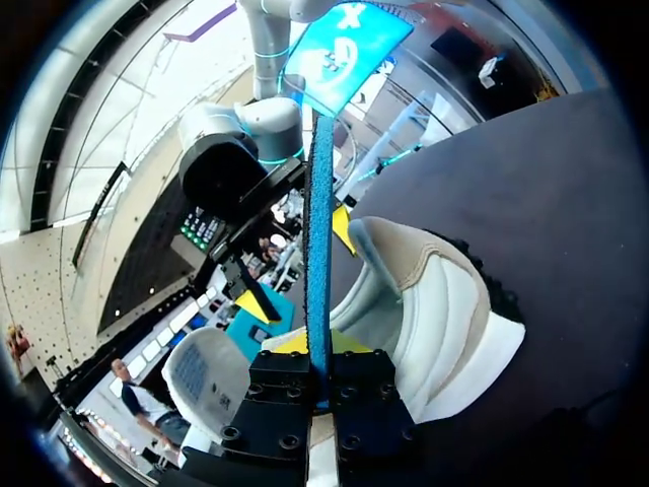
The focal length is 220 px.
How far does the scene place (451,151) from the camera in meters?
0.351

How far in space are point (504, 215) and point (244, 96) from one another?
6.362 metres

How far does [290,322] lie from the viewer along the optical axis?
58.4cm

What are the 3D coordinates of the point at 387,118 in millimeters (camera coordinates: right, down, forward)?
(1254, -2509, 3450)

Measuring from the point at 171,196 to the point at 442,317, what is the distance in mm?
6782

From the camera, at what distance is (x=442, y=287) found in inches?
3.18

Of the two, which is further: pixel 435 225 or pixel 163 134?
pixel 163 134

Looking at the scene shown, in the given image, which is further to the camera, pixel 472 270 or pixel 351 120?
pixel 351 120

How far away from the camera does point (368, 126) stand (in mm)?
4052

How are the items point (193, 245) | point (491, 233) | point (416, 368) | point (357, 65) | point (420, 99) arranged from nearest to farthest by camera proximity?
point (416, 368), point (491, 233), point (357, 65), point (420, 99), point (193, 245)

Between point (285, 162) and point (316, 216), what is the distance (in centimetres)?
14.2

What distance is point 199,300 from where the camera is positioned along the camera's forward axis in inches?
255.69

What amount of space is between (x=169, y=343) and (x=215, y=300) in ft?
7.708

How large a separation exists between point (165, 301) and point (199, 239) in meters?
2.498

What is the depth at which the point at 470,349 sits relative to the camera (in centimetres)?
8.1

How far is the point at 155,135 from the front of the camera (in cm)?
370.9

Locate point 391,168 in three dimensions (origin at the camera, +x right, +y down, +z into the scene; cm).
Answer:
(26.6, -30.6, 75.7)

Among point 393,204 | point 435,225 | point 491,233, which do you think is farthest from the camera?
point 393,204

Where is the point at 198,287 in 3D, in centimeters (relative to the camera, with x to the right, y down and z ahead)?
(-453.3, 142.2, 680.3)

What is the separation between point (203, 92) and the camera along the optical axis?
12.256 ft

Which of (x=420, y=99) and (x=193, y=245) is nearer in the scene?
(x=420, y=99)

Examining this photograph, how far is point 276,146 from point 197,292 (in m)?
7.951

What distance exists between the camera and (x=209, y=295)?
6.820 meters
